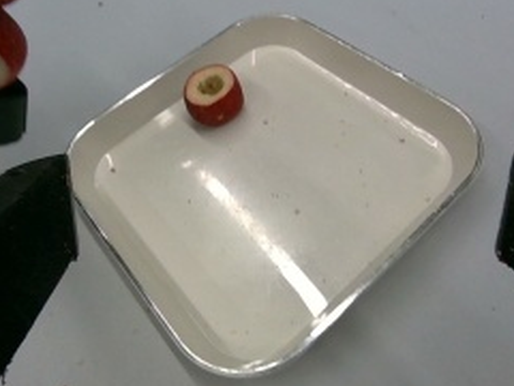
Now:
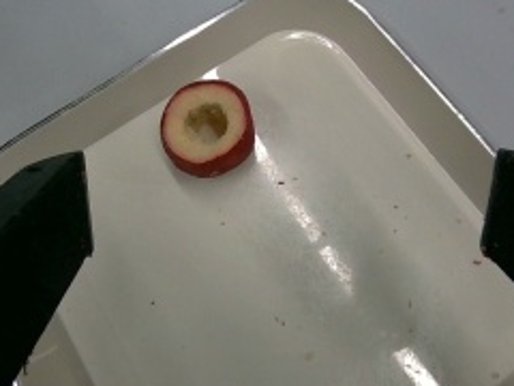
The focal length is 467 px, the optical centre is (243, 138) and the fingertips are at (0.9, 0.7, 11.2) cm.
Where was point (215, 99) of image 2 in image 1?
[215, 72]
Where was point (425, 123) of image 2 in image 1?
[349, 71]
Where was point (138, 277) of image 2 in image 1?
[177, 188]
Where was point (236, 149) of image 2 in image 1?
[230, 96]
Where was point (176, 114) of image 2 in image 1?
[192, 84]
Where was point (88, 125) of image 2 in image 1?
[136, 116]
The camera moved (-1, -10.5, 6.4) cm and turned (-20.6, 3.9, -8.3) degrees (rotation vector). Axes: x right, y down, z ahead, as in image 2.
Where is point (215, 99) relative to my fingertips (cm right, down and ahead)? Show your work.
Match in image 1: (215, 72)
Lens distortion: small
Without the rotation = (215, 72) rotated by (20.6, -3.9, 8.3) degrees = (202, -124)
Parallax in y = -124 - 99 = -223 px
Pixels from centre = -124 - 138 = -262 px
Depth = (focal length * move down - pixels from centre * move ahead) / parallax = (467 * (-10.5) - (-262) * 6.4) / (-223) = (-4903.5 - (-1676.8)) / (-223) = -3226.7 / (-223) = 14.5 cm
Right of the camera = (x - centre x) * depth / focal length = (215 - 243) * 14.5 / 467 = -0.9 cm
Down from the camera = (y - centre y) * depth / focal length = (99 - 138) * 14.5 / 467 = -1.2 cm
Offset = (right, down, depth) - fingertips = (-0.9, -1.2, 14.5) - (0.9, 0.7, 11.2) = (-1.8, -1.9, 3.3) cm
Is that point where the fingertips would close? no
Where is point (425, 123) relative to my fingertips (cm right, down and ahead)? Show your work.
Match in image 1: (349, 71)
Lens distortion: small
Without the rotation = (349, 71) rotated by (20.6, -3.9, 8.3) degrees = (349, -99)
Parallax in y = -99 - 123 = -222 px
Pixels from centre = -99 - 138 = -237 px
Depth = (focal length * move down - pixels from centre * move ahead) / parallax = (467 * (-10.5) - (-237) * 6.4) / (-222) = (-4903.5 - (-1516.8)) / (-222) = -3386.7 / (-222) = 15.3 cm
Right of the camera = (x - centre x) * depth / focal length = (425 - 243) * 15.3 / 467 = 6.0 cm
Down from the camera = (y - centre y) * depth / focal length = (123 - 138) * 15.3 / 467 = -0.5 cm
Offset = (right, down, depth) - fingertips = (6.0, -0.5, 15.3) - (0.9, 0.7, 11.2) = (5.1, -1.2, 4.1) cm
Is that point where the fingertips would close? no
